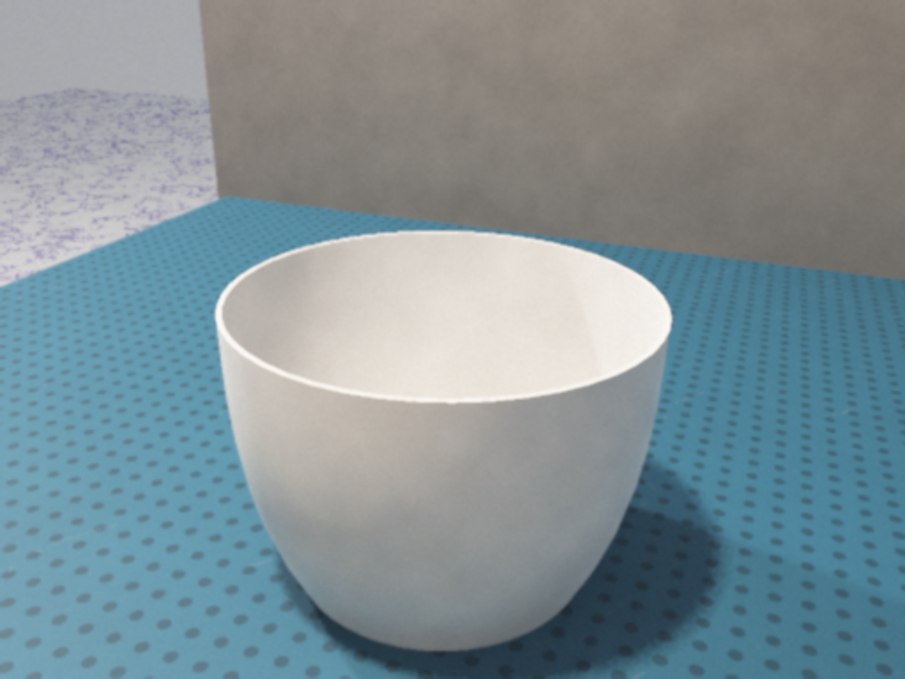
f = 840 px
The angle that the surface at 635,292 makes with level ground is 89°.
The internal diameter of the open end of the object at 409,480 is 19 cm.
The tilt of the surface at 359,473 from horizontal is 88°.
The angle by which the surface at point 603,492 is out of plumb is 5°.
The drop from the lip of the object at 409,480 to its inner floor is 13 cm.
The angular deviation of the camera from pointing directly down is 66°.
